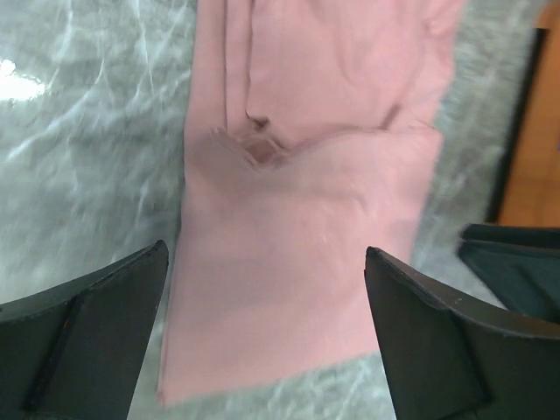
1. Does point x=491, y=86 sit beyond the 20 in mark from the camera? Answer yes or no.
No
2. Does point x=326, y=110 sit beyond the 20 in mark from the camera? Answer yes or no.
No
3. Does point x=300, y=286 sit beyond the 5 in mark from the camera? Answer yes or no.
Yes
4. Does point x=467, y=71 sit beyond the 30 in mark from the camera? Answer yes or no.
No
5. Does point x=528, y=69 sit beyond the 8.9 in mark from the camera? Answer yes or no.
Yes
